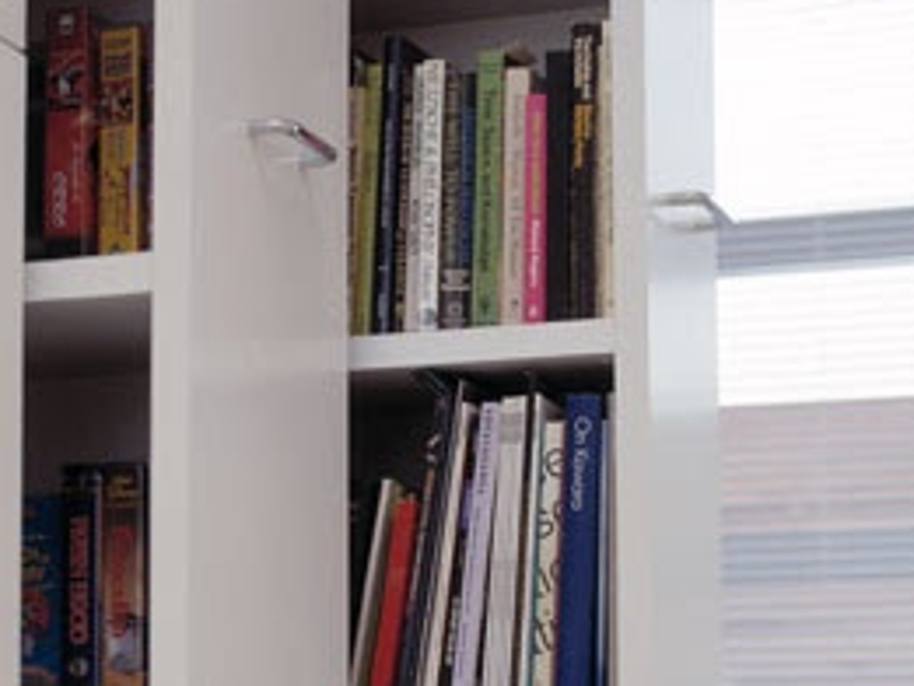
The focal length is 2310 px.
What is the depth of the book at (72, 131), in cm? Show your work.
Edges: (69, 8), (67, 255)
Actual size ≈ 19.4 cm
Size in the image = sqrt((69 - 67)^2 + (255 - 8)^2) = 247 px
Distance = focal length * actual size / size in the image = 2310 * 19.4 / 247 = 181.4 cm
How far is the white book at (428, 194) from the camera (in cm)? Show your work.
Edges: (428, 59), (423, 330)
Actual size ≈ 24.9 cm
Size in the image = sqrt((428 - 423)^2 + (330 - 59)^2) = 271 px
Distance = focal length * actual size / size in the image = 2310 * 24.9 / 271 = 212.2 cm
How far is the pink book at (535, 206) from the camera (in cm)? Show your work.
Edges: (535, 90), (535, 323)
Actual size ≈ 21.0 cm
Size in the image = 323 - 90 = 233 px
Distance = focal length * actual size / size in the image = 2310 * 21.0 / 233 = 208.2 cm
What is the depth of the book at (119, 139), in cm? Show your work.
Edges: (122, 25), (122, 253)
Actual size ≈ 17.9 cm
Size in the image = 253 - 25 = 228 px
Distance = focal length * actual size / size in the image = 2310 * 17.9 / 228 = 181.4 cm
